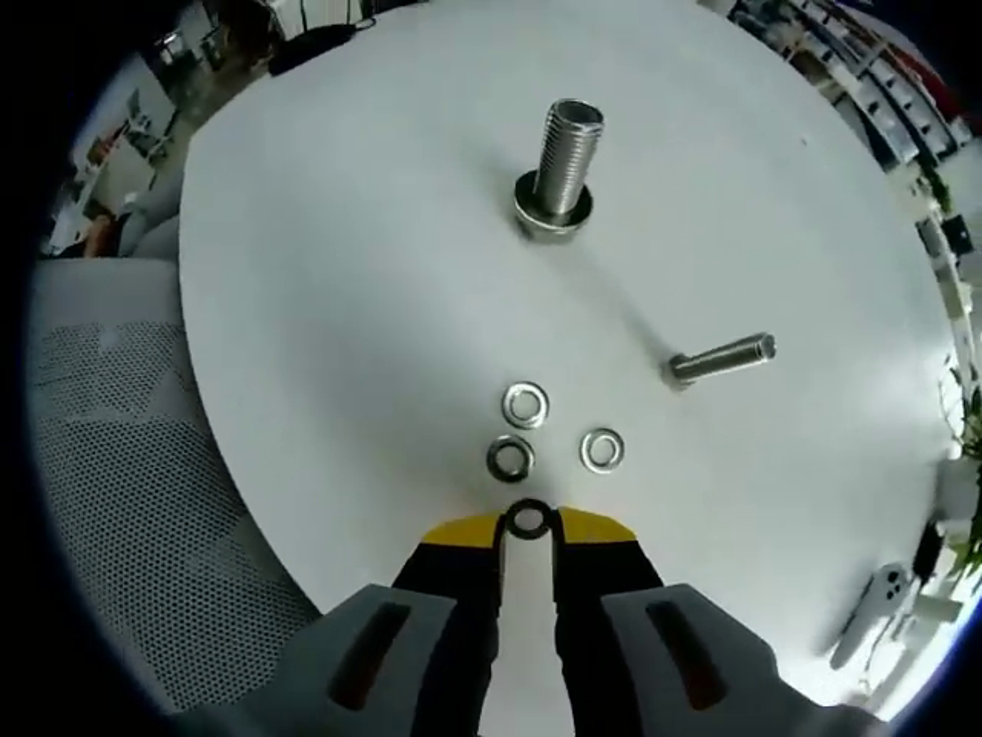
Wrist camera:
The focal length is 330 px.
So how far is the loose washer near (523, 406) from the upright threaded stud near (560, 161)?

9.6 cm.

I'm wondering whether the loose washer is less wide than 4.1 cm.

Yep.

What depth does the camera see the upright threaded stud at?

9.9 cm.

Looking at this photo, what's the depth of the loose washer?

13.2 cm.

